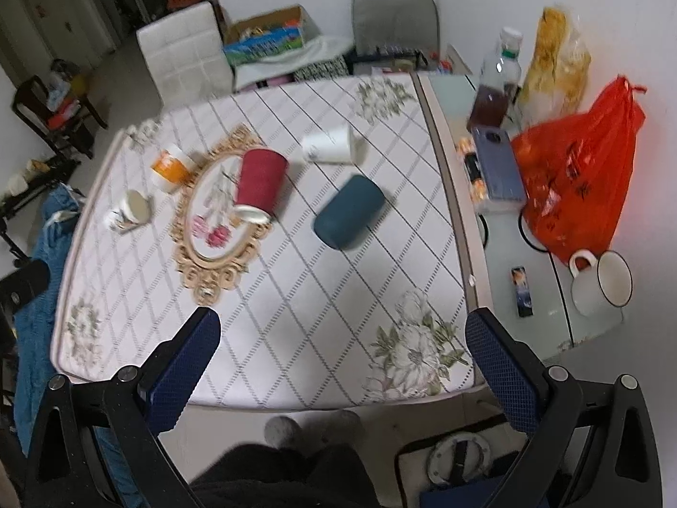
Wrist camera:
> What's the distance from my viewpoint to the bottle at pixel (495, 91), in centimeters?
The depth is 47.2 cm.
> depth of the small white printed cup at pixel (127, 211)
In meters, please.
Roughly 0.469 m from the viewpoint.
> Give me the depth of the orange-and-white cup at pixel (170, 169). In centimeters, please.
About 50.9 cm.
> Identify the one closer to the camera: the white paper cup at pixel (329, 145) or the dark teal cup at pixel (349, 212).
That would be the dark teal cup.
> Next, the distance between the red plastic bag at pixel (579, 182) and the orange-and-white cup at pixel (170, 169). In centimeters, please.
Straight line: 72.6 cm.
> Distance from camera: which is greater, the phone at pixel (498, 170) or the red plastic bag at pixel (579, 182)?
The phone is more distant.
